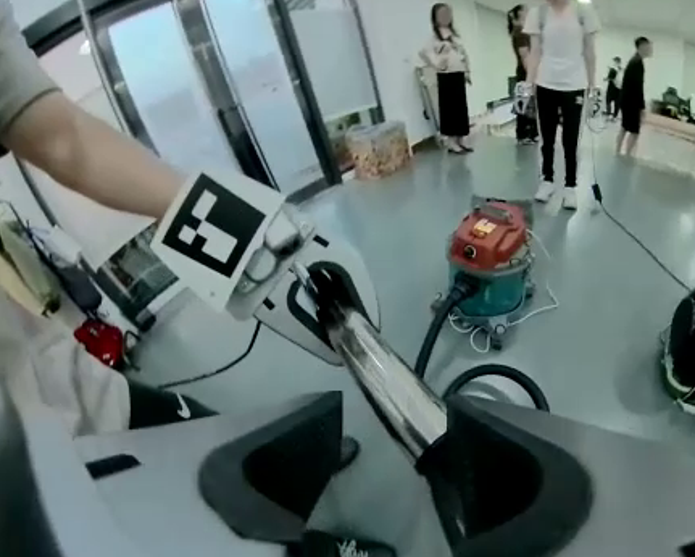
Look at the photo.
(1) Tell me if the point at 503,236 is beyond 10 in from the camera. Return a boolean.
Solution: True
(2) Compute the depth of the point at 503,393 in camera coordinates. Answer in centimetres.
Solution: Estimated at 70.0 cm.
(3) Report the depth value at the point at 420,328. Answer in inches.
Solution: It's 41.0 in away.
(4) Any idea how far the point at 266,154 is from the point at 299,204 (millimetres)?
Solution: Straight line: 642 mm.
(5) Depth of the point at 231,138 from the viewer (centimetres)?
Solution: I'd say 205.3 cm.
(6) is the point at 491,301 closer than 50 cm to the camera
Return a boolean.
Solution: False
